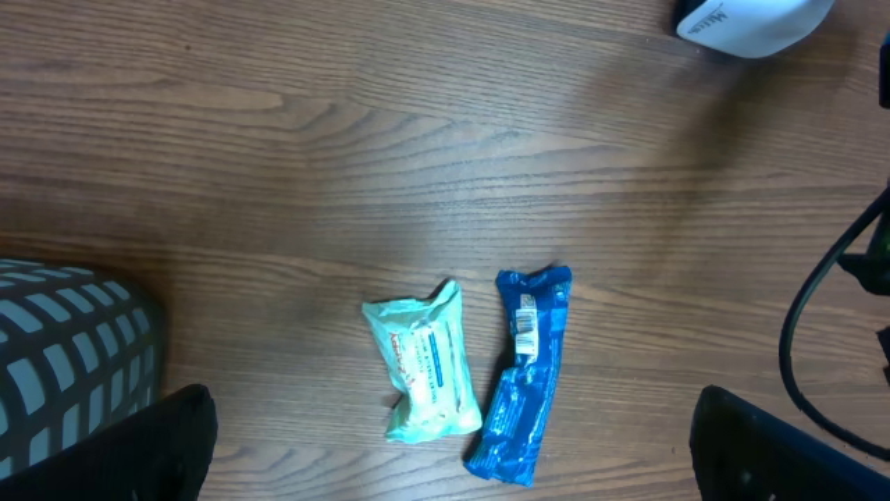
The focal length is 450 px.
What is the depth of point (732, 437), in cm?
7.4
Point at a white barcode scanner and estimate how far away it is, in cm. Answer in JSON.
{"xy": [746, 28], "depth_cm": 34.2}
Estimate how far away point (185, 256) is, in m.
0.35
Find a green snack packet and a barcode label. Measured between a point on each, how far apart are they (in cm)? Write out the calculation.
Green snack packet: at (415, 324), depth ≈ 34.8 cm
Barcode label: at (526, 315), depth ≈ 36.0 cm
Difference in the image plane ≈ 8.8 cm
Depth difference = 36.0 − 34.8 = 1.2 cm
Straight-line distance = √(difference in the image plane² + depth difference²) = √(8.8² + 1.2²) = 8.9 cm
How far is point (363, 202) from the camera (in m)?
0.36
